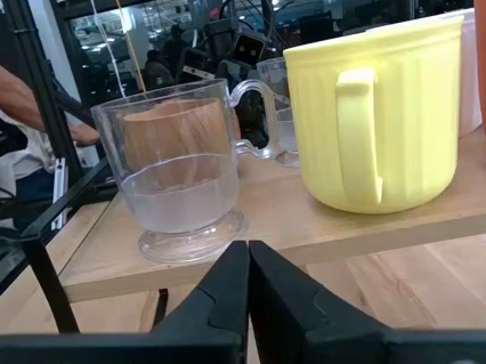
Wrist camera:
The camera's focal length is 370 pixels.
Does a leftward nudge carry the yellow ceramic mug away from the centre or toward the centre of the image? Answer: Toward the centre.
Scanning the photo from its right edge to its left, does the centre come after or before the yellow ceramic mug? Answer: After.
